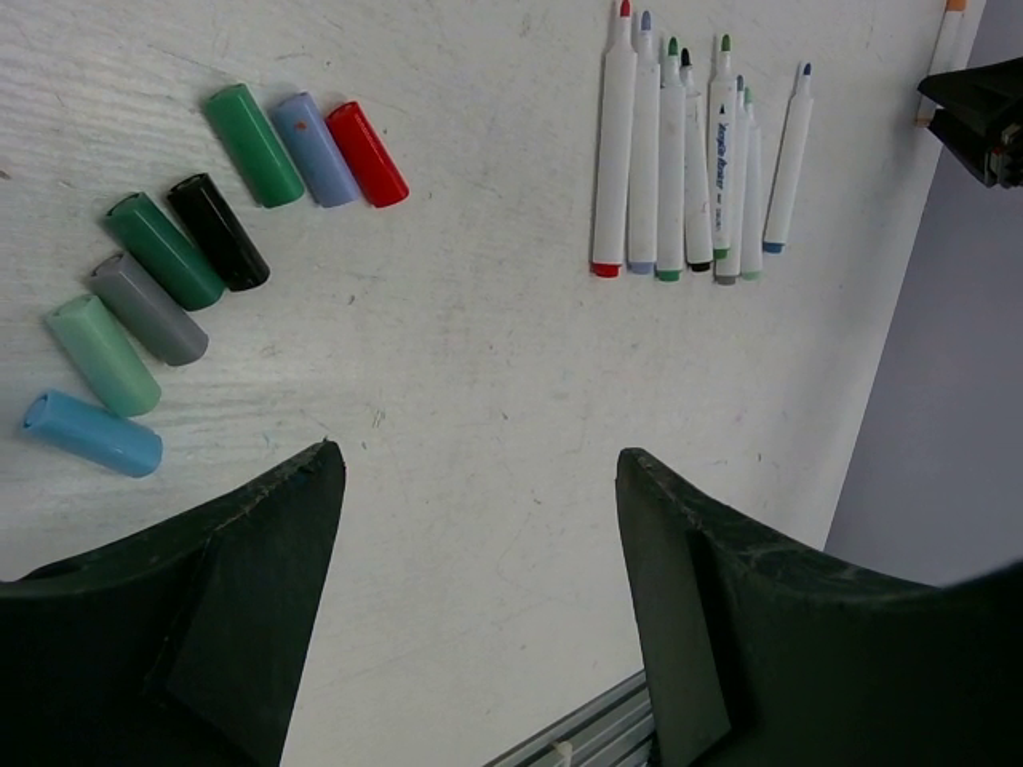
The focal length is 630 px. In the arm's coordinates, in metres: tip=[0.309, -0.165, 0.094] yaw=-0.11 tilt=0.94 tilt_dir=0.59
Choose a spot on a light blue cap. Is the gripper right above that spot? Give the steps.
Light blue cap: pixel (66, 422)
Spot straight below the gripper: (305, 383)
Offset right in the picture ≈ -0.067 m
Offset up in the picture ≈ 0.008 m, ignoring height (the point only appears below the landing spot because of the viewpoint)
Picture right, in the arm's axes = (cos(yaw), sin(yaw)) = (cos(-0.11), sin(-0.11)) = (0.994, -0.110)
Picture up, in the arm's axes = (-sin(yaw), cos(yaw)) = (0.110, 0.994)
Move = offset right × picture right + offset up × picture up = -0.067 × (0.994, -0.110) + 0.008 × (0.110, 0.994) = (-0.066, 0.015) m
New position = tip + move = (0.309, -0.165) + (-0.066, 0.015) = (0.243, -0.150) m
Length of the move = √((-0.066)² + 0.015²) = 0.068 m
Lined up (within 0.02 m)? 0.068 ≥ 0.02, so no
